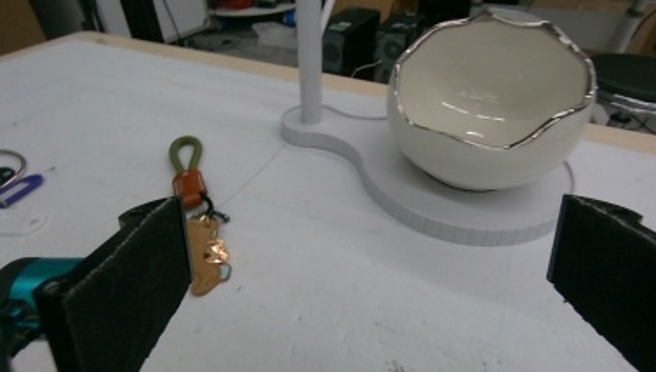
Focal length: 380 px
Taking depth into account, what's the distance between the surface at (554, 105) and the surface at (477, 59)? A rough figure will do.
7cm.

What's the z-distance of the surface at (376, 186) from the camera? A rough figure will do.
29cm.

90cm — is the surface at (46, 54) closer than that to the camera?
Yes.

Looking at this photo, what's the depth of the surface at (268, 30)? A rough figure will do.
272cm.

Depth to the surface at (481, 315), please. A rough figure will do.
21cm.

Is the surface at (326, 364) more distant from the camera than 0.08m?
Yes.

